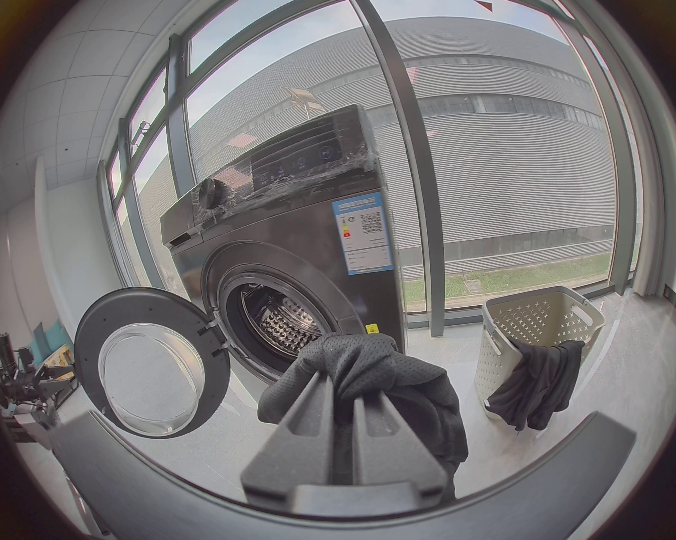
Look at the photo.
### distance from the spot at pixel (250, 256) to the spot at pixel (445, 322) (m)? Round it. Return JSON.
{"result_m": 0.99}

### How far from the camera would you say the spot at pixel (445, 322) is (m)? Round it. Return JSON.
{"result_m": 0.90}

### What distance separates the spot at pixel (435, 233) from the spot at pixel (497, 298) (m)? Round it. Return JSON.
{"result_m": 0.35}

### How far off is the spot at pixel (376, 351) from the spot at pixel (443, 299) (m)? Round it. Return JSON.
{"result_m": 0.87}

### Depth of the spot at pixel (249, 118) from the viewer (m)? Round it. Return JSON.
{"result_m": 0.85}

### What's the distance to the spot at pixel (435, 233) from the camera position (m)? Round it. Return JSON.
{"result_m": 0.69}

### Could you check if the spot at pixel (376, 351) is closer to the camera than 0.051 metres? Return JSON.
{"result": false}

### Which of the spot at pixel (443, 299) and the spot at pixel (250, 256) is at the greater distance from the camera? Return JSON.
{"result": "spot at pixel (443, 299)"}

